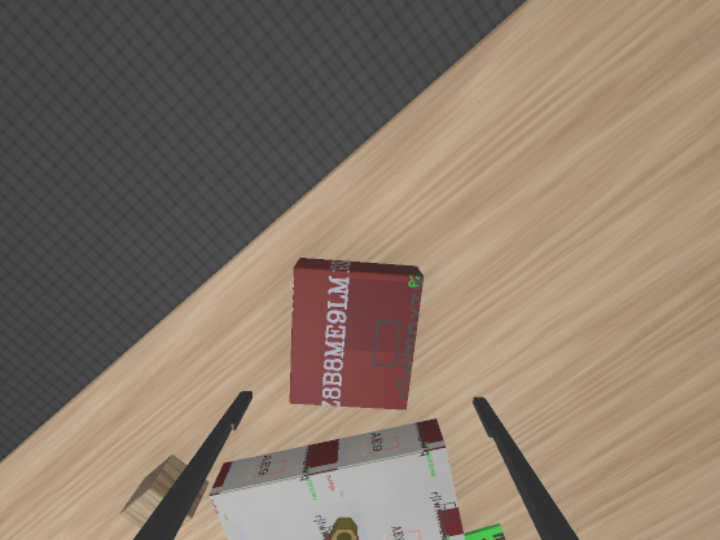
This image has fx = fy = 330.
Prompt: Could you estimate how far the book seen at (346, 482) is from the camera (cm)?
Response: 28.4 cm

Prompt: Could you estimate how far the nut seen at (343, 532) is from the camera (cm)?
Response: 29.8 cm

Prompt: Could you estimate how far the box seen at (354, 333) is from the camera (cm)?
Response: 25.0 cm

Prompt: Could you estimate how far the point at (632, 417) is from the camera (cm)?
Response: 31.0 cm

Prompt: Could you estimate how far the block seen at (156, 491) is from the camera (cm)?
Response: 28.2 cm

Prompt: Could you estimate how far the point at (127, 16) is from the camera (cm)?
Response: 84.3 cm

